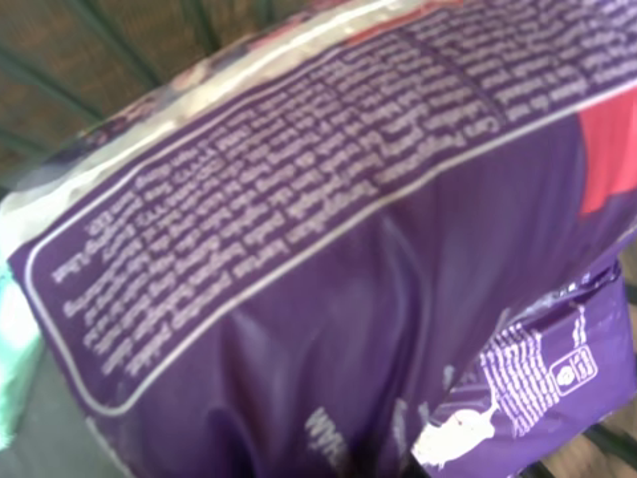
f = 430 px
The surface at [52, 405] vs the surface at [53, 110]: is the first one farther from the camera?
Yes

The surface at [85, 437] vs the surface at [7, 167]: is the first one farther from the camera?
Yes

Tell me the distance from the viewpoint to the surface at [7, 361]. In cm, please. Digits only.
22.1

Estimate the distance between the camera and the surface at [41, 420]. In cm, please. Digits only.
25.0

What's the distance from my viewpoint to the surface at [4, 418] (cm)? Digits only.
23.4

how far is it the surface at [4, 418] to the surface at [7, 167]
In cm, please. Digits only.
14.2

